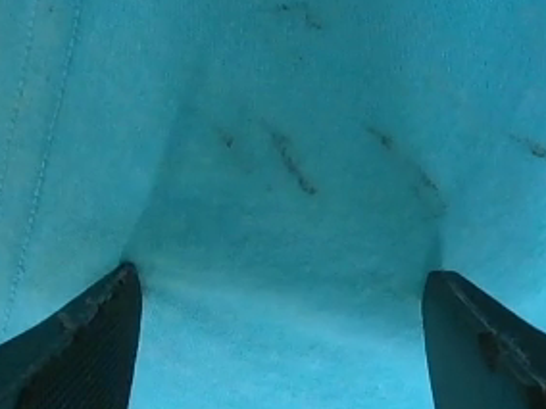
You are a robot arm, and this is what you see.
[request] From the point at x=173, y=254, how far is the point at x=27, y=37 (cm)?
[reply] 5.0cm
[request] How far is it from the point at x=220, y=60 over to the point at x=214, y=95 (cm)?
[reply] 0.7cm
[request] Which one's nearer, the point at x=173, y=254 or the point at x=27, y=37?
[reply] the point at x=27, y=37
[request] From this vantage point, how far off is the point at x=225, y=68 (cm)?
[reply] 13.5cm
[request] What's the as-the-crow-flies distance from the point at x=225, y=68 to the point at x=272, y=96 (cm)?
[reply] 1.0cm
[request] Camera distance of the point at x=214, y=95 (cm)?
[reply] 13.7cm
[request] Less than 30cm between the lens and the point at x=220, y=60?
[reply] yes
